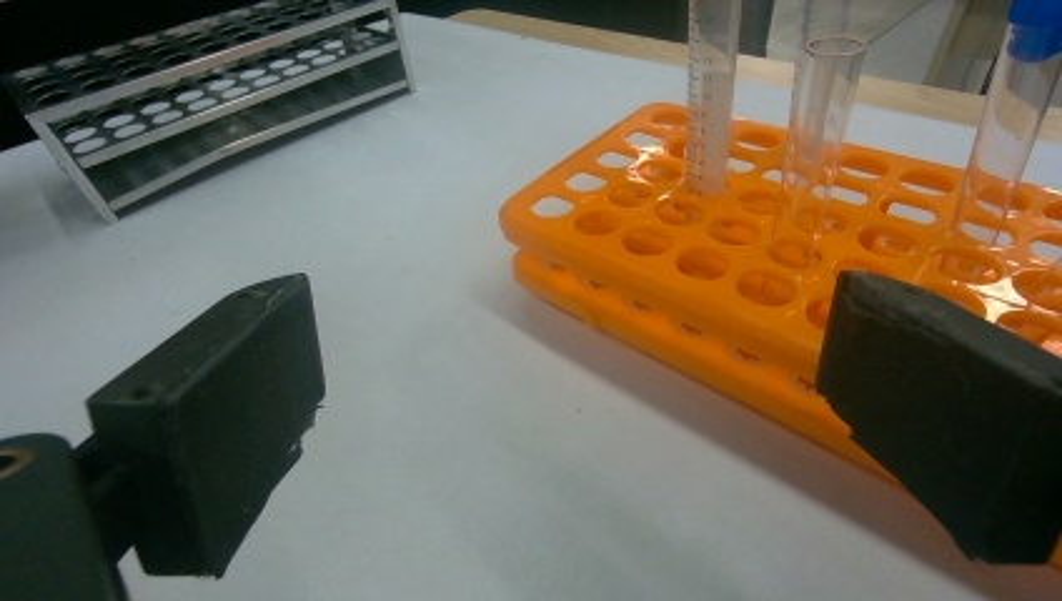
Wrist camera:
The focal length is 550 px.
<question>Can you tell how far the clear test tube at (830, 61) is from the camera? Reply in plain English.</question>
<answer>About 149 millimeters.</answer>
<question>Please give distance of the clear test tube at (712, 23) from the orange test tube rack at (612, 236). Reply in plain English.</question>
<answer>Estimated: 78 millimeters.</answer>
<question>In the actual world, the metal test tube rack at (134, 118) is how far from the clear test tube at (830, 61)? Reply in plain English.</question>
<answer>Straight line: 391 millimeters.</answer>
